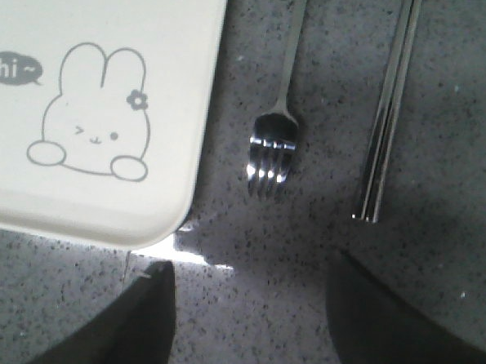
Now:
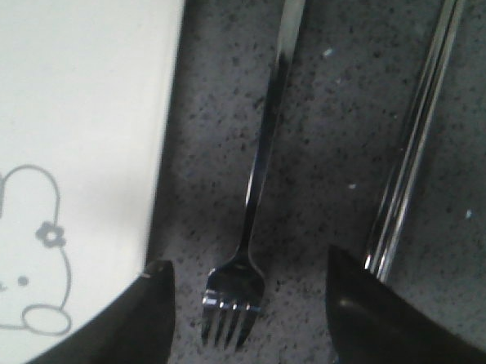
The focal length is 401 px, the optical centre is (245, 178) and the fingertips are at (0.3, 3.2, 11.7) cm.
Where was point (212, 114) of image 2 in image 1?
[257, 13]
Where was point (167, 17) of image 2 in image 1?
out of view
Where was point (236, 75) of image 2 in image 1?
out of view
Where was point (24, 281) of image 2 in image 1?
[115, 137]
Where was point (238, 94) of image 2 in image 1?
out of view
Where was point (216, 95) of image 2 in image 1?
out of view
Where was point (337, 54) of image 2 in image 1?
out of view
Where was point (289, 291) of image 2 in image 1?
[316, 152]
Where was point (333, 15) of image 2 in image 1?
out of view
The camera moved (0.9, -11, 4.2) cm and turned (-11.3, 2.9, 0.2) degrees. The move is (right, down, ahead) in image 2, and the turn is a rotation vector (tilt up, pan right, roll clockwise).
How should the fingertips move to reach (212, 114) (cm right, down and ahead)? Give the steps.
In image 1: (257, 13)
Lens distortion: small
Corrected for the turn = (257, 13) rotated by (11.3, -2.9, -0.2) degrees = (236, -89)
Parallax in y = -89 - 114 = -203 px
Pixels from centre = -89 - 178 = -267 px
Depth = (focal length · move down - pixels from centre · move ahead) / parallax = (401 · (-11) - (-267) · 4.2) / (-203) = (-4411 - (-1121.4)) / (-203) = -3289.6 / (-203) = 16.2 cm
Right of the camera = (x - centre x) · depth / focal length = (212 - 245) · 16.2 / 401 = -1.3 cm
Down from the camera = (y - centre y) · depth / focal length = (114 - 178) · 16.2 / 401 = -2.6 cm
From the fingertips = (right, down, depth) - fingertips = (-1.3, -2.6, 16.2) - (0.3, 3.2, 11.7) = (-1.6, -5.8, 4.5) cm
Between the fingers? no
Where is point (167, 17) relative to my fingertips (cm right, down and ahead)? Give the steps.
In image 1: out of view, so can't triangulate
Depth ≈ 15.3 cm
Right of the camera = (x - centre x) · depth / focal length = (167 - 245) · 15.3 / 401 = -3.0 cm
Down from the camera = (y - centre y) · depth / focal length = (17 - 178) · 15.3 / 401 = -6.1 cm
From the fingertips = (right, down, depth) - fingertips = (-3.0, -6.1, 15.3) - (0.3, 3.2, 11.7) = (-3.3, -9.3, 3.6) cm
Between the fingers? no
